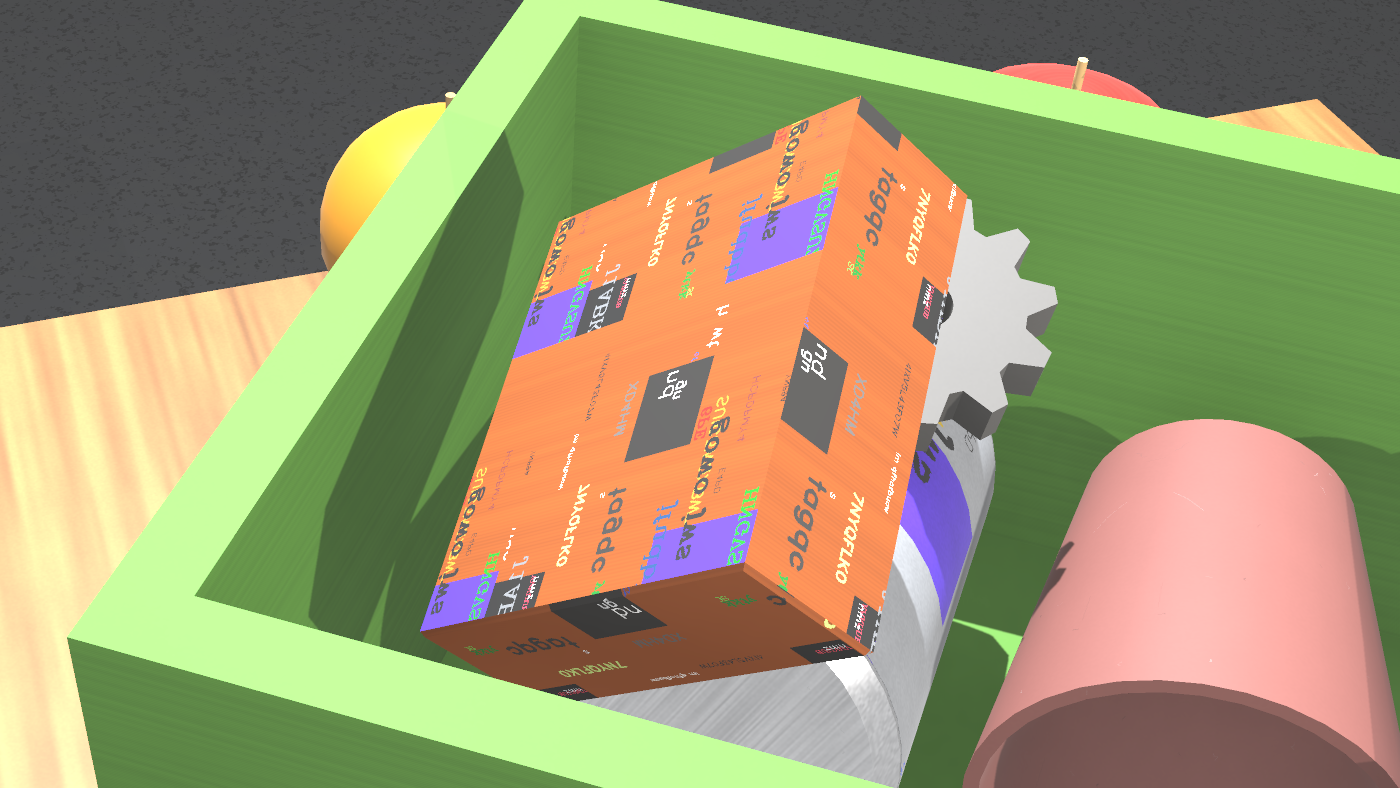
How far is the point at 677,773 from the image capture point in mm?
257

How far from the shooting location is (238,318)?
50.5 centimetres

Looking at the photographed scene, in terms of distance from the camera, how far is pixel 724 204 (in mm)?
308

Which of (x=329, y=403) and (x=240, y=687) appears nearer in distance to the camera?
(x=240, y=687)

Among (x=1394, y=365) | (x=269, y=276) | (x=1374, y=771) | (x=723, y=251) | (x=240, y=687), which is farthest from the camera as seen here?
(x=269, y=276)

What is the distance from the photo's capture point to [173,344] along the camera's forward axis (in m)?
0.495

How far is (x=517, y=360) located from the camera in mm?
328

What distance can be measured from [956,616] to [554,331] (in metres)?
0.157

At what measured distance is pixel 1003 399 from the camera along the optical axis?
1.168 feet

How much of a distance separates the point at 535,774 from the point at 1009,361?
14.2 cm

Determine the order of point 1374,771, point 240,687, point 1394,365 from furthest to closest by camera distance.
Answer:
1. point 1394,365
2. point 1374,771
3. point 240,687

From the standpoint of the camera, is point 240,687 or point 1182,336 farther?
point 1182,336

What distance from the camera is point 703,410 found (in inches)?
11.06

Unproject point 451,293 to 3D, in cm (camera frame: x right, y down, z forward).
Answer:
(-4.7, -1.9, 36.1)

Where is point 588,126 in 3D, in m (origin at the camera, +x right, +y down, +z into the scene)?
(-0.024, -0.059, 0.419)

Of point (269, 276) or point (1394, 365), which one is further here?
point (269, 276)

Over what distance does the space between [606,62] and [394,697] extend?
7.26 inches

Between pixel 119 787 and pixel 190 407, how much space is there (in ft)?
0.666

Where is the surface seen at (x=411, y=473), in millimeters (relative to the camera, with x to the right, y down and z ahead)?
(-55, 15, 363)

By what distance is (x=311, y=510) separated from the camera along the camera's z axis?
0.313 metres

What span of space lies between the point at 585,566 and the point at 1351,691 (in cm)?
14.4

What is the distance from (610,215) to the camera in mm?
333
